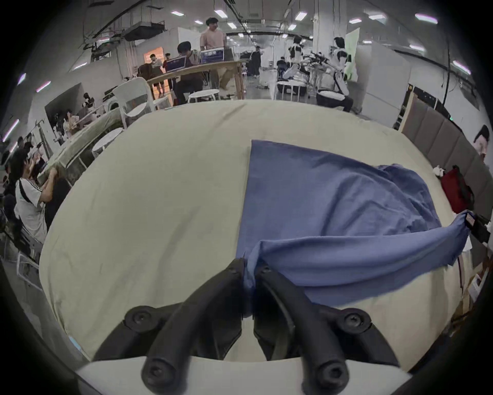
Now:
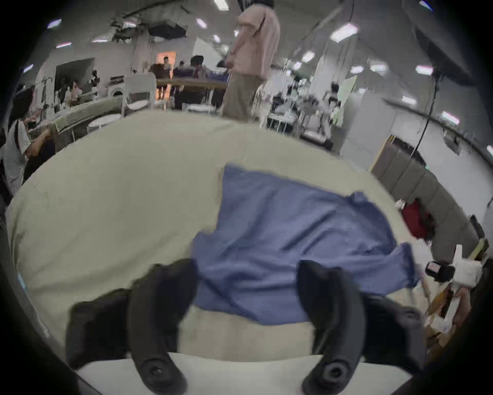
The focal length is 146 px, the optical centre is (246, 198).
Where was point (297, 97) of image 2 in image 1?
[302, 58]
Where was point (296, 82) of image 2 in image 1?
[297, 44]
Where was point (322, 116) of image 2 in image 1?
[334, 73]
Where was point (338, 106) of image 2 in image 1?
[349, 61]
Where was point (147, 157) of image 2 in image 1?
[148, 180]
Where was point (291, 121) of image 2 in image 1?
[302, 83]
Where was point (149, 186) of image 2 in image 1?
[155, 224]
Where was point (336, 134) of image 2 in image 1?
[353, 89]
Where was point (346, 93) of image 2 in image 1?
[353, 46]
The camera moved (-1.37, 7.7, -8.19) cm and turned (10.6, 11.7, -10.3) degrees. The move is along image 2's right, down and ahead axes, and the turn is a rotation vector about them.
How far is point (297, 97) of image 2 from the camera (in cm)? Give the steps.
Match in image 1: (302, 58)
Lens distortion: too large to triangulate
Depth ≈ 285.2 cm
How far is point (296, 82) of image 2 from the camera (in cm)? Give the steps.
Match in image 1: (297, 44)
Lens distortion: too large to triangulate
Depth ≈ 268.5 cm
